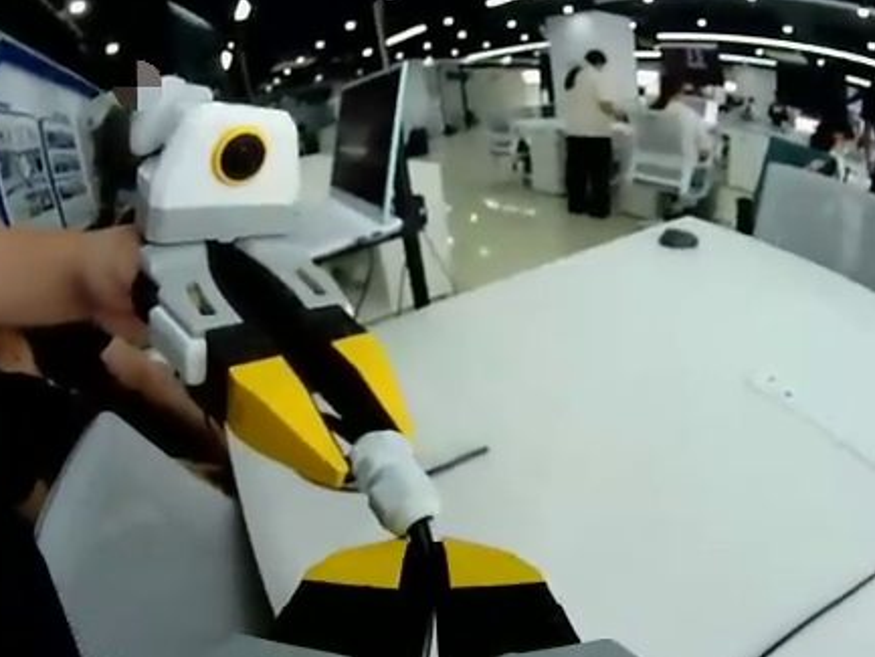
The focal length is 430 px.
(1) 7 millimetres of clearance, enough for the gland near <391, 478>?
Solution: no
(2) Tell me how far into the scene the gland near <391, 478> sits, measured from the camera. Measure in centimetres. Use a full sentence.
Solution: In camera coordinates, the gland near <391, 478> has a depth of 11.6 centimetres.
